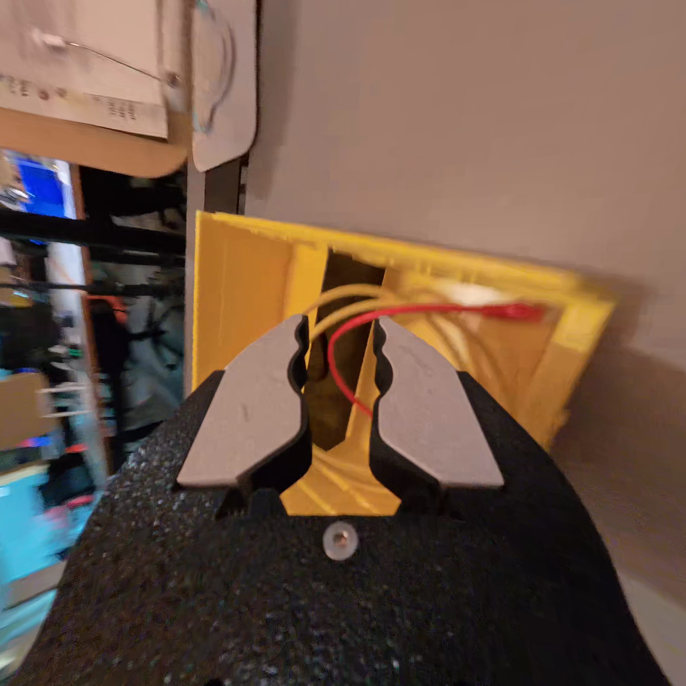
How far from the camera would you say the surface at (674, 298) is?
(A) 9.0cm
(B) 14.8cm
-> (B)
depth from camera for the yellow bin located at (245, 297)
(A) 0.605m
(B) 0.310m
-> (B)
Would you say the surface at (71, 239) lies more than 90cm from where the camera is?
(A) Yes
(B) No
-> (B)
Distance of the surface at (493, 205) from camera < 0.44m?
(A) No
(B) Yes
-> (B)
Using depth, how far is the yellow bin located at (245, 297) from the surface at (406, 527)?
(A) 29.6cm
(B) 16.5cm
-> (A)
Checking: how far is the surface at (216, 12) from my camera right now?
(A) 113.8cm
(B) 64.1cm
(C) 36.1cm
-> (C)
